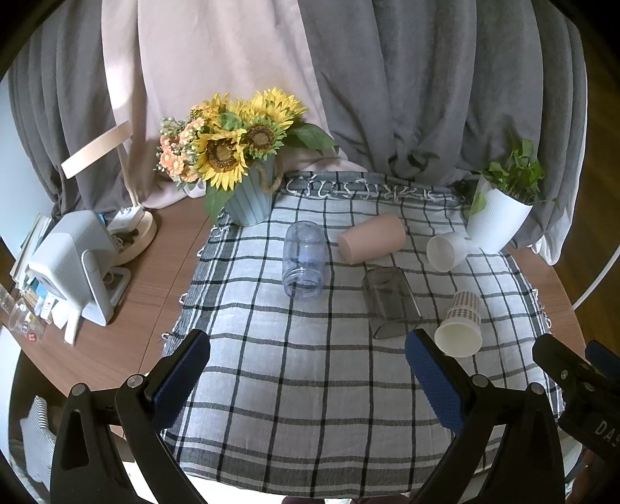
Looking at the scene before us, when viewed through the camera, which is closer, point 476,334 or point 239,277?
point 476,334

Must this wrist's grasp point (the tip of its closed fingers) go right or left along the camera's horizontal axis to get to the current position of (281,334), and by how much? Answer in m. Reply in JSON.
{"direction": "left", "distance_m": 0.038}

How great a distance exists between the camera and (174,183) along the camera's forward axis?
598mm

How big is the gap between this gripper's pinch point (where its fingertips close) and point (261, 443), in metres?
0.22

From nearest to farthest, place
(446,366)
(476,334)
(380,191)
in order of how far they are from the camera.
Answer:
(446,366), (476,334), (380,191)

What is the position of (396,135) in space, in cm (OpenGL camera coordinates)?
(20.4, 29.4, -46.6)

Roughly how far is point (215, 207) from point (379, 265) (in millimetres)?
303

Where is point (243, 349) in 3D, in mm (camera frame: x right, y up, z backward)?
(-93, -124, -319)

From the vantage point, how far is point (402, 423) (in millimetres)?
239

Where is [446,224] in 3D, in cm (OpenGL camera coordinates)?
(33.5, 9.3, -50.3)

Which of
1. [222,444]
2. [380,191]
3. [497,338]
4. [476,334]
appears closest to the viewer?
[222,444]

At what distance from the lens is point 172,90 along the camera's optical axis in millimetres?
354

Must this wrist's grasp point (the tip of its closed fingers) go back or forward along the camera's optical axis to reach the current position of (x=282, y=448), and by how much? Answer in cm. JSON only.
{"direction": "forward", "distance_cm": 9.5}

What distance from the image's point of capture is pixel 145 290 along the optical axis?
0.39m

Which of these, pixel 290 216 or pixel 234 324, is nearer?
pixel 234 324

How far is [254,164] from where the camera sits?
379 mm

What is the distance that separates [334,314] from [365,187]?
0.35 meters

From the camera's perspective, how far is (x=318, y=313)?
35.9 centimetres

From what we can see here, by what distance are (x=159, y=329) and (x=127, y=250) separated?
230 millimetres

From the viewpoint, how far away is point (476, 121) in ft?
1.31

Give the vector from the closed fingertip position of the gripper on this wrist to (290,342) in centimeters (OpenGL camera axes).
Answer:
(-2.4, -7.9, -19.7)

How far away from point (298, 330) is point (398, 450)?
22.5cm

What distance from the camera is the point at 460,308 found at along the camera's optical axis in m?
0.29

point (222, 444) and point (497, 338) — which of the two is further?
point (497, 338)

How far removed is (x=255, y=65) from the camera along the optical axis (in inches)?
14.31

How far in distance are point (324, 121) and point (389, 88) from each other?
7.50 inches

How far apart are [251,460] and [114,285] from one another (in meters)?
0.43
